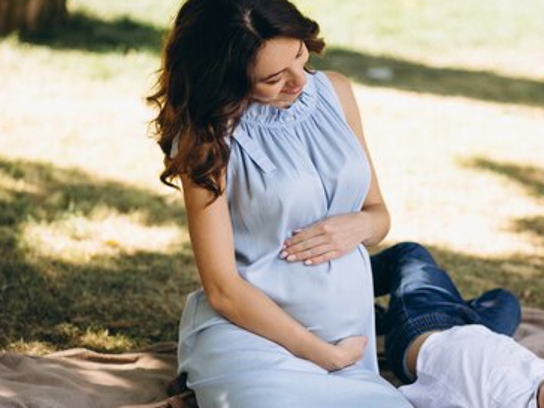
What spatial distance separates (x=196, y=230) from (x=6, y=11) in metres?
5.04

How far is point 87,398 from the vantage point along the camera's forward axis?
12.0 feet

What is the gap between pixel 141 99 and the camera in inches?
278

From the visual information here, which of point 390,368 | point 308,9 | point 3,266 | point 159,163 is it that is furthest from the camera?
point 308,9

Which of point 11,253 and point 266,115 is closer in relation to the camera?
point 266,115

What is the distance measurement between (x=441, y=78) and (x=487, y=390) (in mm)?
4876

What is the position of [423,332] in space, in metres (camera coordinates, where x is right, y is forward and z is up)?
(0.53, 3.76, -0.45)

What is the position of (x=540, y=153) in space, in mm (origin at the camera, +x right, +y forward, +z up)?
(1652, 6537, 313)

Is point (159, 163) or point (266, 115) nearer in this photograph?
point (266, 115)

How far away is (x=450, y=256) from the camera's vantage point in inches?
203

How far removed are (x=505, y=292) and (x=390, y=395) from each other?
3.48 ft

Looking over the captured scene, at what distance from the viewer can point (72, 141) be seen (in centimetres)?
625

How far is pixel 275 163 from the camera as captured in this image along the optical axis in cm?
335

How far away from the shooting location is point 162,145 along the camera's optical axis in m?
3.39

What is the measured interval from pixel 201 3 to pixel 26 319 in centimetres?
177

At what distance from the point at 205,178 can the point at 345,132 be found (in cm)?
56

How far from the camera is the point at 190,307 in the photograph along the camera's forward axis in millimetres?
3558

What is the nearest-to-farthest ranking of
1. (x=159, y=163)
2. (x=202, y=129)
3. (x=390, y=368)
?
1. (x=202, y=129)
2. (x=390, y=368)
3. (x=159, y=163)

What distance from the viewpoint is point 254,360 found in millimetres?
3229

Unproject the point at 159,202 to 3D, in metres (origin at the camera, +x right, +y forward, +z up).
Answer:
(-0.58, 5.57, 0.01)

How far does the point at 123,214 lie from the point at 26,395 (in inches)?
73.9

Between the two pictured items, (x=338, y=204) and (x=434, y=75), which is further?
(x=434, y=75)

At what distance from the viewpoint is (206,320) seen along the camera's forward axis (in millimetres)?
3417
